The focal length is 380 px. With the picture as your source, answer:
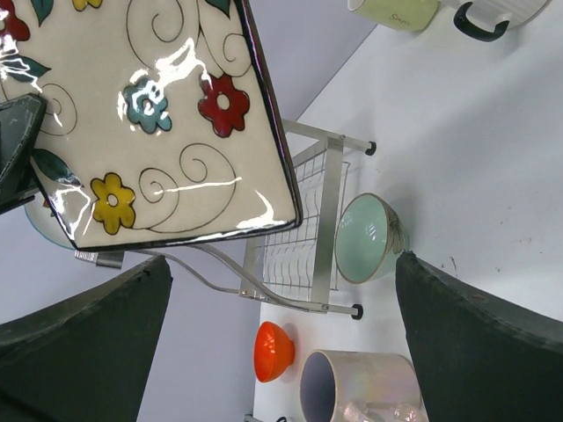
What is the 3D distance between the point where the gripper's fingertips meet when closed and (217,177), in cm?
9.8

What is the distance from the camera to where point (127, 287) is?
108mm

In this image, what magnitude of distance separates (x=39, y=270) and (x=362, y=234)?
0.689m

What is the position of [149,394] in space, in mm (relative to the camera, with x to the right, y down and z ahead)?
(-292, 407, 837)

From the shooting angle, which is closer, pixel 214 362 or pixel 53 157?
pixel 53 157

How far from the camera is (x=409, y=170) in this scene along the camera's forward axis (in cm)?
52.2

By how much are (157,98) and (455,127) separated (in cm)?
37.2

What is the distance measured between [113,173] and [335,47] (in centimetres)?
63.7

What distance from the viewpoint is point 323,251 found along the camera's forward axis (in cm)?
57.0

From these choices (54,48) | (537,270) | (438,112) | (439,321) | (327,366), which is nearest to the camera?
(439,321)

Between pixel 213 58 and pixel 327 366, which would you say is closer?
pixel 213 58

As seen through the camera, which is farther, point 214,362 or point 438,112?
point 214,362

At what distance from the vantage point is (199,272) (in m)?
0.964

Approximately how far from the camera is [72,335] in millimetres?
80

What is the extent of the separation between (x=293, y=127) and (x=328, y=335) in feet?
1.124

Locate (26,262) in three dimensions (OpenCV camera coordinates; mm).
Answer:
(-535, 108, 796)

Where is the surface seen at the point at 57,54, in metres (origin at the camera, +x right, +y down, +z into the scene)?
(-0.138, -0.096, 0.234)

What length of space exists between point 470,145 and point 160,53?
36.1 centimetres

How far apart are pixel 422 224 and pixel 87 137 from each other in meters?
0.386

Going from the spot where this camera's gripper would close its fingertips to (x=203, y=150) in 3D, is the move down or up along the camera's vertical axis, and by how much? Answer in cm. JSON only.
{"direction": "up", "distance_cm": 5.5}

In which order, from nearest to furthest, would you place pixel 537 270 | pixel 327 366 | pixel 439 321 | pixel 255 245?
pixel 439 321 → pixel 537 270 → pixel 327 366 → pixel 255 245

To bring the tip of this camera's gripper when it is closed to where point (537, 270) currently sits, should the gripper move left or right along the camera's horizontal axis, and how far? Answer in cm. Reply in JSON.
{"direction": "right", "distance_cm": 22.9}

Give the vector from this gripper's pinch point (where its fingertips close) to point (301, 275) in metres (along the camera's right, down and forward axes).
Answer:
(0.039, 0.109, 0.601)

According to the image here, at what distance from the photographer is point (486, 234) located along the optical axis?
38.9cm

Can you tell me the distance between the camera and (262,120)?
0.208 meters

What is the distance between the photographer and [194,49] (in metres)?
0.205

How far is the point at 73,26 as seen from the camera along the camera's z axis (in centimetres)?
22.2
